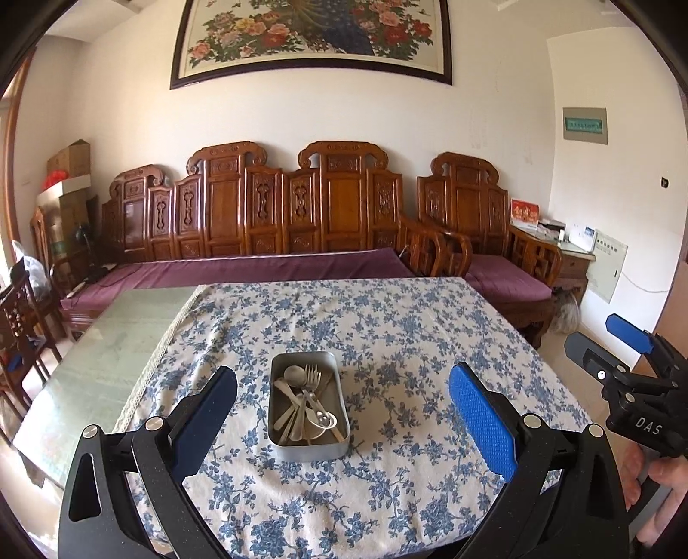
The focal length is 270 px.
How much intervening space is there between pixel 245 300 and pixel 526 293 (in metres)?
1.253

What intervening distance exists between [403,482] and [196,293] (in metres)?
0.816

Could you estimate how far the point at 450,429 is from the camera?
15.62 inches

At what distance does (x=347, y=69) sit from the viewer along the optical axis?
45.92 inches

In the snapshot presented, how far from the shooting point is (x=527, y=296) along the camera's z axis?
1.087 m

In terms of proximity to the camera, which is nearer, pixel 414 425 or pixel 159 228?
pixel 414 425

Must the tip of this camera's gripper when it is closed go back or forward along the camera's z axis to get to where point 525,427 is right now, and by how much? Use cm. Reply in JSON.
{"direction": "back", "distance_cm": 6.7}

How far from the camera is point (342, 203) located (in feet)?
4.783

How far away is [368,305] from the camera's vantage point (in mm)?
772

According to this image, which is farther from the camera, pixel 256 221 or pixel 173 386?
pixel 256 221

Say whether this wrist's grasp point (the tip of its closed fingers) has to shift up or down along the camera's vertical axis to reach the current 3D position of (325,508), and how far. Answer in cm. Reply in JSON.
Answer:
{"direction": "down", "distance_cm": 26.4}

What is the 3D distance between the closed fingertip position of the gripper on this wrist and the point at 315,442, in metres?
0.311

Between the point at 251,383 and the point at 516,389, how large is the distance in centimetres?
56.5

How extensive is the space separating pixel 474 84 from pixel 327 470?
212.1 cm

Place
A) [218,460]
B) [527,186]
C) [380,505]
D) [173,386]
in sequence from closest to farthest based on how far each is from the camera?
[380,505] < [218,460] < [173,386] < [527,186]

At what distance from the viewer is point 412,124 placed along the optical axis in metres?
1.353

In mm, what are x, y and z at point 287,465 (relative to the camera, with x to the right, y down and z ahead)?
(-87, 266, 337)

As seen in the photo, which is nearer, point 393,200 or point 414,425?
point 414,425

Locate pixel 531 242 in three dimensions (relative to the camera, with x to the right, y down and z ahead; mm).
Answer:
(1164, -311, 1322)

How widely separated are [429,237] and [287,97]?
3.790ft

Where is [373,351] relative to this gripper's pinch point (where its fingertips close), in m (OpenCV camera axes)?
(0.068, 0.100, 0.461)

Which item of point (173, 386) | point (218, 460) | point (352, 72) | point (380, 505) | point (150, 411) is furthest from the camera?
point (352, 72)

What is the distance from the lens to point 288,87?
1.190 metres

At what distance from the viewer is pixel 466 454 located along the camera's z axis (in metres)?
0.347

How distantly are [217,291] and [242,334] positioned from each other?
11.05 inches

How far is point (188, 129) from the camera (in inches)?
47.64

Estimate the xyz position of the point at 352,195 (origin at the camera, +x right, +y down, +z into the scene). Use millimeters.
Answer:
(50, -562, 1450)
